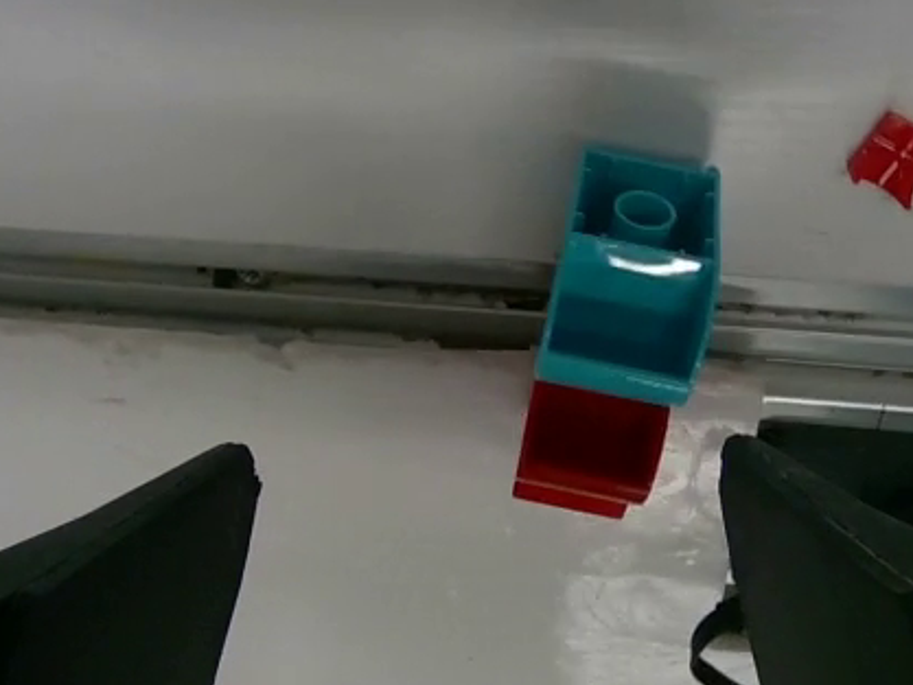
> If your eyes travel up the frame, which of the cyan brick near <633, 261> or the red brick near <583, 451> is the final one they meet?
The cyan brick
> If you ran np.fliplr on the photo, which side would the cyan brick near <633, 261> appear on, right or left?
Left
> Ranking the objects by how close they appear to the image's bottom edge, closest first, does the cyan brick near <633, 261> rank above the red brick near <583, 451>?
No
